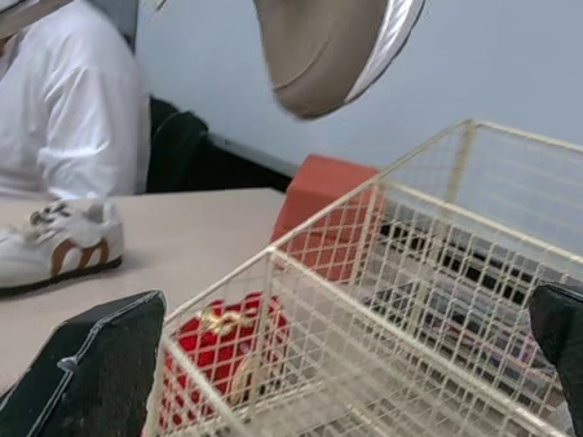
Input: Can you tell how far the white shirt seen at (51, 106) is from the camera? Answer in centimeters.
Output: 85.3cm
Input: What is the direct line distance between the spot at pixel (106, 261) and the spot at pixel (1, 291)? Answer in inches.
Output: 3.6in
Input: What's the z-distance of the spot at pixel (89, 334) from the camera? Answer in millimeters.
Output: 71mm
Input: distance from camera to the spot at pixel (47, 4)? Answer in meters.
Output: 0.230m
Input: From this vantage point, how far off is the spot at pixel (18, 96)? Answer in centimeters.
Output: 86.8cm
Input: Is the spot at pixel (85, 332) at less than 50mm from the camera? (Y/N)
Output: N
